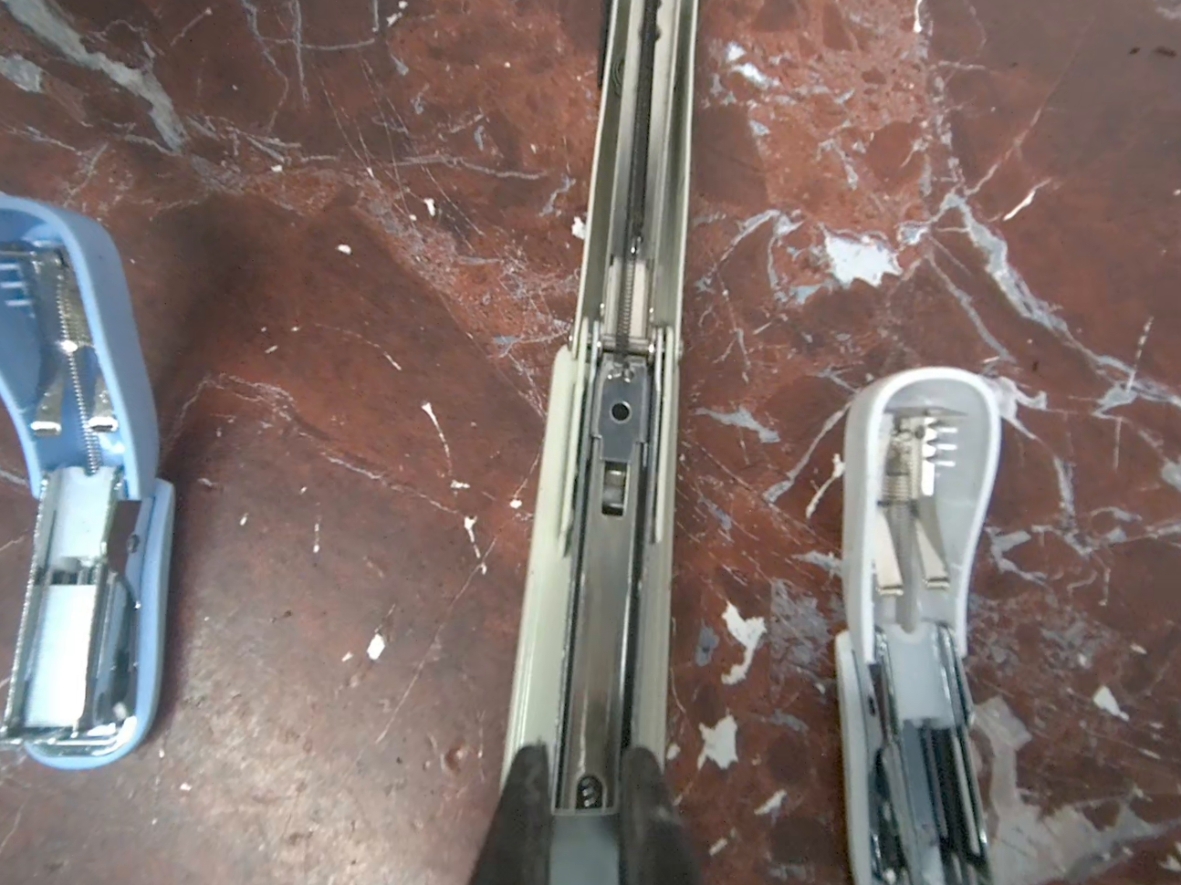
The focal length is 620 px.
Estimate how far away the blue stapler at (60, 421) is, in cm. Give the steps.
Real size ≈ 10.9 cm
Opposite edges: (32, 201), (104, 763)
Size in the image = sqrt((104 - 32)^2 + (763 - 201)^2) = 567 px
Depth = focal length * real size / size in the image = 620 * 10.9 / 567 = 11.9 cm
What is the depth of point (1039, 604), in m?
0.15
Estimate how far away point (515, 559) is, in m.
0.15
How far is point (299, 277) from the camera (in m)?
0.17
